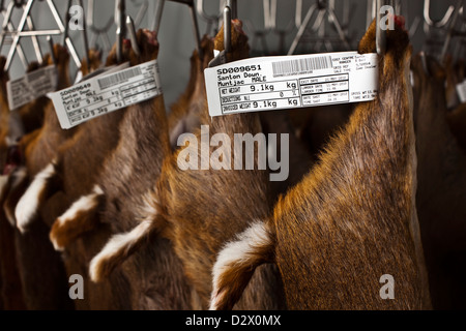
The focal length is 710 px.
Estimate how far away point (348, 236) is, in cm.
84.4
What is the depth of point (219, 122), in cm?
89.9
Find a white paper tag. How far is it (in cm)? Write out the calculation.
Position in the image: (291, 81)
Endpoints: (206, 89), (376, 74)
Size in the image = √((376 − 206)² + (89 − 74)²) = 171 px
Actual size ≈ 20.1 cm
Depth = focal length × actual size / size in the image = 710 × 20.1 / 171 = 83.5 cm
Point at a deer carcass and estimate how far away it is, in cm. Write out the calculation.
Position in the image: (345, 211)
Endpoints: (295, 308), (407, 35)
Size in the image = √((407 − 295)² + (308 − 35)²) = 295 px
Actual size ≈ 35.0 cm
Depth = focal length × actual size / size in the image = 710 × 35.0 / 295 = 84.2 cm
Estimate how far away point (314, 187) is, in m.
0.86
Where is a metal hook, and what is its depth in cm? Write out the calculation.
Position in the image: (226, 40)
Endpoints: (219, 64), (229, 7)
Size in the image = √((229 − 219)² + (64 − 7)²) = 58 px
Actual size ≈ 7.2 cm
Depth = focal length × actual size / size in the image = 710 × 7.2 / 58 = 88.1 cm
